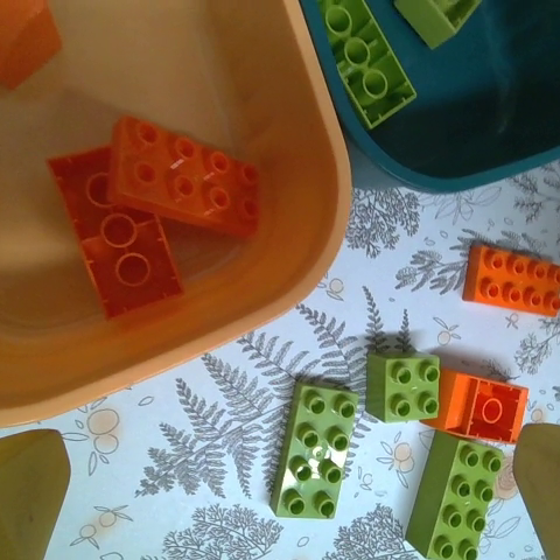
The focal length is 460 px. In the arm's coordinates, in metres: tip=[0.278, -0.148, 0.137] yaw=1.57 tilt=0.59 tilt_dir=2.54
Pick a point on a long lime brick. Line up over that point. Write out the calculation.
Long lime brick: at (315, 449)
Going straight down, the gripper lands at: (197, 362)
Offset right in the image ≈ 0.055 m
Offset up in the image ≈ -0.045 m
Image right, in the arm's axes = (cos(yaw), sin(yaw)) = (cos(1.57), sin(1.57)) = (0.001, 1.000)
Image up, in the arm's axes = (-sin(yaw), cos(yaw)) = (-1.000, 0.001)
Move = offset right · image right + offset up · image up = 0.055 · (0.001, 1.000) + (-0.045) · (-1.000, 0.001) = (0.045, 0.055) m
Goal = tip + move = (0.278, -0.148) + (0.045, 0.055) = (0.323, -0.093) m
Length of the move = √(0.045² + 0.055²) = 0.071 m
Lined up before moving (within 0.02 m)? 0.071 ≥ 0.02, so no
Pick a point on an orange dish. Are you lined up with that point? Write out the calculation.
Orange dish: at (303, 251)
Going straight down, the gripper lands at: (197, 362)
Offset right in the image ≈ 0.031 m
Offset up in the image ≈ 0.047 m
Image right, in the arm's axes = (cos(yaw), sin(yaw)) = (cos(1.57), sin(1.57)) = (0.001, 1.000)
Image up, in the arm's axes = (-sin(yaw), cos(yaw)) = (-1.000, 0.001)
Move = offset right · image right + offset up · image up = 0.031 · (0.001, 1.000) + 0.047 · (-1.000, 0.001) = (-0.047, 0.031) m
Goal = tip + move = (0.278, -0.148) + (-0.047, 0.031) = (0.231, -0.117) m
Length of the move = √((-0.047)² + 0.031²) = 0.056 m
Lined up (within 0.02 m)? 0.056 ≥ 0.02, so no
